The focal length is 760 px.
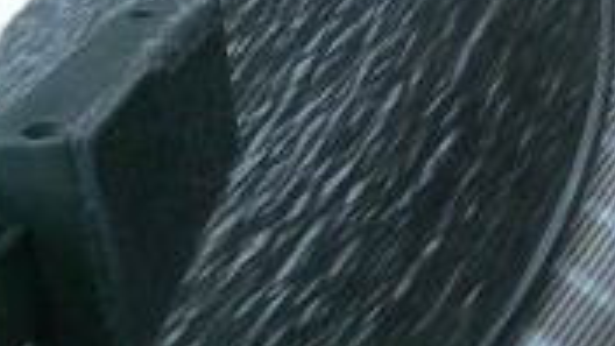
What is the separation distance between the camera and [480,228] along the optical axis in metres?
0.131

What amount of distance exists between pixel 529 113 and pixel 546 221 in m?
0.025

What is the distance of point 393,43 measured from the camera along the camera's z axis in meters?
0.172

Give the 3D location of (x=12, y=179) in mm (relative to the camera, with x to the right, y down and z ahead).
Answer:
(-26, 0, 77)

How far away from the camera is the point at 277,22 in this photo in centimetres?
20.2

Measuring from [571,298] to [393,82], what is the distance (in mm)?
62

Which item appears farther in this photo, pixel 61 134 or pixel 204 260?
pixel 204 260

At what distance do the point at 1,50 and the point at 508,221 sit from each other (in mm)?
192

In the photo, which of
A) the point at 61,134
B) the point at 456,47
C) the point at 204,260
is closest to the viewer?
the point at 61,134

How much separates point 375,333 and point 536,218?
36 mm

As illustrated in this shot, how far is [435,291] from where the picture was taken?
132 millimetres

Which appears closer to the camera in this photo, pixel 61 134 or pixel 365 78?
pixel 61 134

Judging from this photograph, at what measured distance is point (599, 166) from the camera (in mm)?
141

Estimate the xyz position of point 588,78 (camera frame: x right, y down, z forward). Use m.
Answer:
(0.049, -0.016, 0.126)

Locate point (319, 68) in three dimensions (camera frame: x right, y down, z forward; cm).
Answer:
(0.4, -2.6, 18.6)

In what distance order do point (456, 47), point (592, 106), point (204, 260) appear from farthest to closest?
point (204, 260), point (456, 47), point (592, 106)

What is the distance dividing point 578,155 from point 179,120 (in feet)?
0.210

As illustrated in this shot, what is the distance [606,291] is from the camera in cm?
13.0

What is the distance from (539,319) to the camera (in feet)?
0.447

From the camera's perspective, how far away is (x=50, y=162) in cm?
7.6

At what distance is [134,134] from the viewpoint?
84 mm

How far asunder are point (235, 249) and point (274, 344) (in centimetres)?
2.8

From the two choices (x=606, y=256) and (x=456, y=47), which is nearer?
(x=606, y=256)
